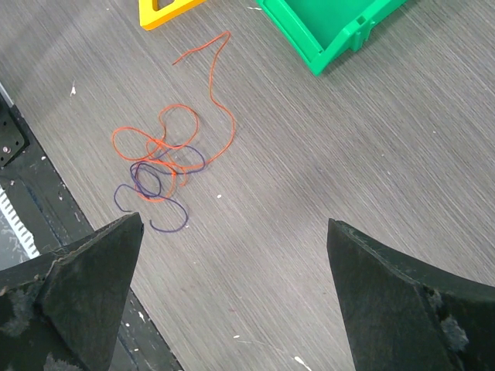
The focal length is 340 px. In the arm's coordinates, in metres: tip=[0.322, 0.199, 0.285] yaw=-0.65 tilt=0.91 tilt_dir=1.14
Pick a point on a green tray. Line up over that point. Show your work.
Green tray: at (327, 26)
Spot straight below the gripper: (295, 200)
Error right in the picture ≈ 0.037 m
Error up in the picture ≈ 0.207 m
Picture right, in the arm's axes = (cos(yaw), sin(yaw)) = (cos(-0.65), sin(-0.65)) = (0.796, -0.605)
Picture up, in the arm's axes = (-sin(yaw), cos(yaw)) = (0.605, 0.796)
Move = error right × picture right + error up × picture up = 0.037 × (0.796, -0.605) + 0.207 × (0.605, 0.796) = (0.155, 0.142) m
Goal = tip + move = (0.322, 0.199) + (0.155, 0.142) = (0.477, 0.341) m
Distance to move = √(0.155² + 0.142²) = 0.210 m
Lined up before the move (within 0.02 m)? 0.210 ≥ 0.02, so no
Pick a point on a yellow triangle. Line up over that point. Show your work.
Yellow triangle: at (154, 15)
Spot straight below the gripper: (295, 200)
Error right in the picture ≈ -0.184 m
Error up in the picture ≈ 0.242 m
Picture right, in the arm's axes = (cos(yaw), sin(yaw)) = (cos(-0.65), sin(-0.65)) = (0.796, -0.605)
Picture up, in the arm's axes = (-sin(yaw), cos(yaw)) = (0.605, 0.796)
Move = error right × picture right + error up × picture up = -0.184 × (0.796, -0.605) + 0.242 × (0.605, 0.796) = (0.000, 0.304) m
Goal = tip + move = (0.322, 0.199) + (0.000, 0.304) = (0.322, 0.503) m
Distance to move = √(0.000² + 0.304²) = 0.304 m
Lined up before the move (within 0.02 m)? 0.304 ≥ 0.02, so no
